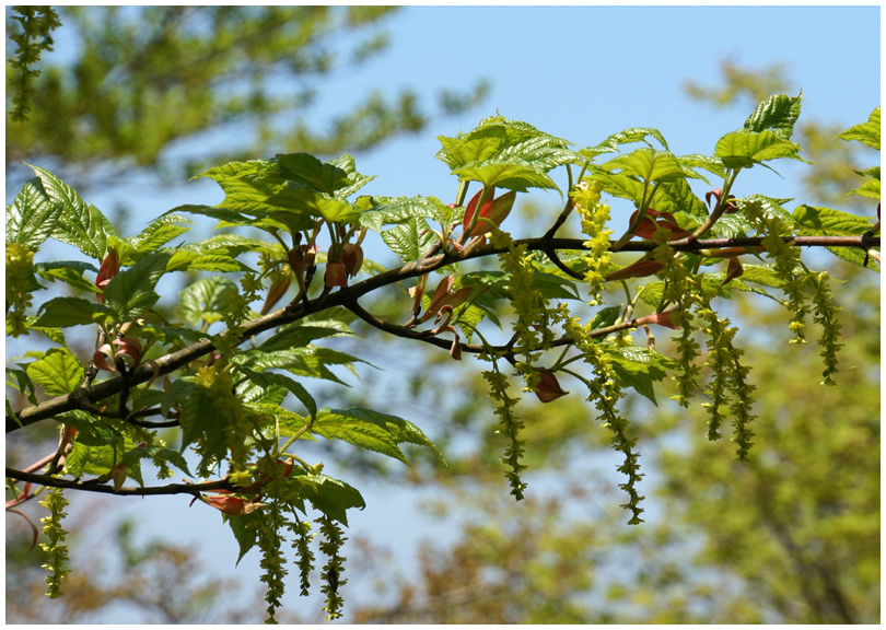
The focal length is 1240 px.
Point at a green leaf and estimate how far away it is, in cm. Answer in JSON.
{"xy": [298, 361], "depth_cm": 54.5}
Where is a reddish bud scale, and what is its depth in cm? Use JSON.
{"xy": [656, 223], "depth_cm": 56.2}
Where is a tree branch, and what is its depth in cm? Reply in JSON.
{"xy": [354, 295], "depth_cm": 57.7}
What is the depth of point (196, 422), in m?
0.520
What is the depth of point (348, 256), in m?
0.598
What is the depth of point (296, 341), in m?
0.571
